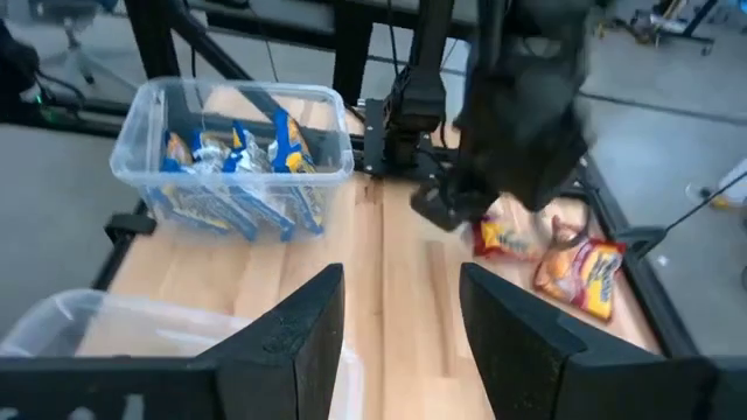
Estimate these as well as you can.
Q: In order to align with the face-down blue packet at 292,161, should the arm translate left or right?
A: left
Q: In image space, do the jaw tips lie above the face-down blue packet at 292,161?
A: no
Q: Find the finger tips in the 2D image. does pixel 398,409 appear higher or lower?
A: lower
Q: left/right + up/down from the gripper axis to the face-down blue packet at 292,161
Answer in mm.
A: left: 108 mm and down: 50 mm
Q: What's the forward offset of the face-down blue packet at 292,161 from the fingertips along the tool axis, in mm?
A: ~370 mm
